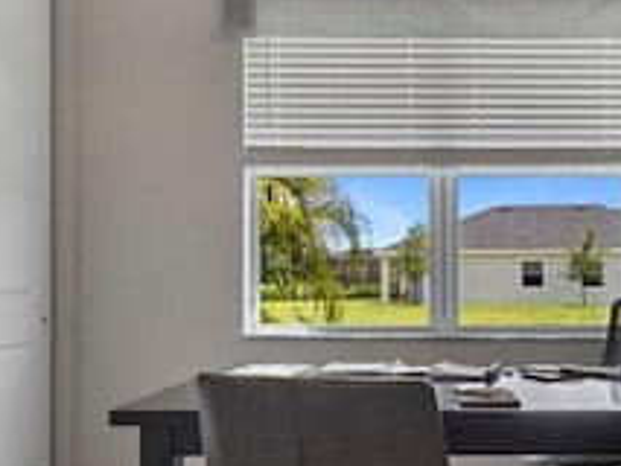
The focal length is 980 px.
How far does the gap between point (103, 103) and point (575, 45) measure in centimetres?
205

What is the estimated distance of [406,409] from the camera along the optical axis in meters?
1.43

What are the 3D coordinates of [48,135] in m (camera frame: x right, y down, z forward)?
(-1.07, -0.40, 4.25)

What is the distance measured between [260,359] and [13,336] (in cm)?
99

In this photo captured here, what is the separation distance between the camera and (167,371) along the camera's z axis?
428 centimetres

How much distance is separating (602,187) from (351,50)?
49.1 inches

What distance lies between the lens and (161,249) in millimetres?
4297

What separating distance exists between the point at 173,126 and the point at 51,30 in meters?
0.63

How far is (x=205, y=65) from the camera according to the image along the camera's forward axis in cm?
430

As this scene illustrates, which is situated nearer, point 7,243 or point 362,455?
point 362,455

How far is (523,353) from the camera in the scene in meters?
4.10

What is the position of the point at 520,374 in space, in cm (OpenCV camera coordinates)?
(56, 38, 256)

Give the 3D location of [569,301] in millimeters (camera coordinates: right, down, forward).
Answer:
(1148, 302, 4192)

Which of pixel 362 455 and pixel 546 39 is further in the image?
pixel 546 39

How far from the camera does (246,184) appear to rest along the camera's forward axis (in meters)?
4.29

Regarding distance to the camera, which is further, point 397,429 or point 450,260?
point 450,260

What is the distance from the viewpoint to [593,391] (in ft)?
7.17

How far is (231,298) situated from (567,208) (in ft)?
4.95

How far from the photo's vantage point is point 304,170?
14.1 feet

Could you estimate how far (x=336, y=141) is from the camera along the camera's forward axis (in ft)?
14.0

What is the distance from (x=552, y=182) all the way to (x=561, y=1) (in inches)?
30.3
